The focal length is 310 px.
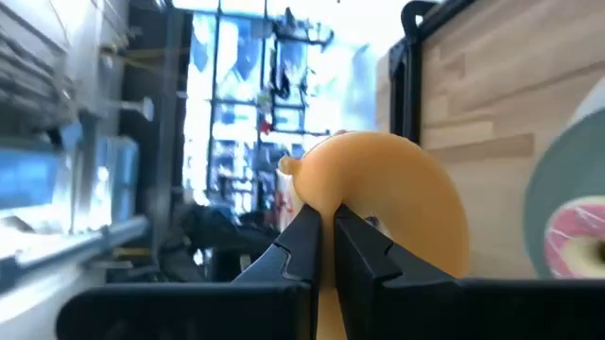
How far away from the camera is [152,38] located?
4140 mm

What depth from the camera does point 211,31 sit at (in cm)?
430.8

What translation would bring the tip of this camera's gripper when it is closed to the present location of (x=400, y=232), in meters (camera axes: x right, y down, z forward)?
(0.026, 0.005, 0.005)

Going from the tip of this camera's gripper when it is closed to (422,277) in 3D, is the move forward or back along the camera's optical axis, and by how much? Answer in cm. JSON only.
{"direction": "back", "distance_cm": 5.0}

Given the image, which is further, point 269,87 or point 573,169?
point 269,87

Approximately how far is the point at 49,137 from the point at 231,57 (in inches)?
95.60

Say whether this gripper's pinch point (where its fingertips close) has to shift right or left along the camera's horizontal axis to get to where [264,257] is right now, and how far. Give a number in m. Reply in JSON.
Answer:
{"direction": "left", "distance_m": 0.019}

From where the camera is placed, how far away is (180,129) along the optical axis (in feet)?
13.432

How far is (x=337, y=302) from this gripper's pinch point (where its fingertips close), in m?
0.027

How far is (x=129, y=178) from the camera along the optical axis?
3.766m

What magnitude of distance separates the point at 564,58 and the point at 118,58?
4.750 meters

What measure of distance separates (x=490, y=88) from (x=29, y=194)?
313.7 cm

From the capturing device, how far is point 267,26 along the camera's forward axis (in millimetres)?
4411

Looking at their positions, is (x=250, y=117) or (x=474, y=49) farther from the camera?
(x=250, y=117)

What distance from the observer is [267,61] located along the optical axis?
438.2 cm

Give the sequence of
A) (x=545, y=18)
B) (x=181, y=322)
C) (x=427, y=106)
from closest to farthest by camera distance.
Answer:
1. (x=181, y=322)
2. (x=545, y=18)
3. (x=427, y=106)

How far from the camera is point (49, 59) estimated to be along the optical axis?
110.90 inches

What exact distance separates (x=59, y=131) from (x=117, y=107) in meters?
1.339

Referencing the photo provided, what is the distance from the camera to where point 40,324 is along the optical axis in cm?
292.5

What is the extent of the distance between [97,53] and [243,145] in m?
2.000

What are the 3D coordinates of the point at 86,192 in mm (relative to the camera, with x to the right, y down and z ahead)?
(-2191, 236, 3112)

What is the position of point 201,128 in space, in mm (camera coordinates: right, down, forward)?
(-1360, -551, 4213)

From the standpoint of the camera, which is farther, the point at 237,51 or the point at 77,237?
the point at 237,51

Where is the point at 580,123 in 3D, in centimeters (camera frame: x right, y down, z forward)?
(24.0, -3.9, 26.1)

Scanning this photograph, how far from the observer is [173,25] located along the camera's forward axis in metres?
4.196

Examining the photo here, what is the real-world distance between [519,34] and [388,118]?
11.24 inches

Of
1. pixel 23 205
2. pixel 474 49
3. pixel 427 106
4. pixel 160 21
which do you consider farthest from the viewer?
pixel 160 21
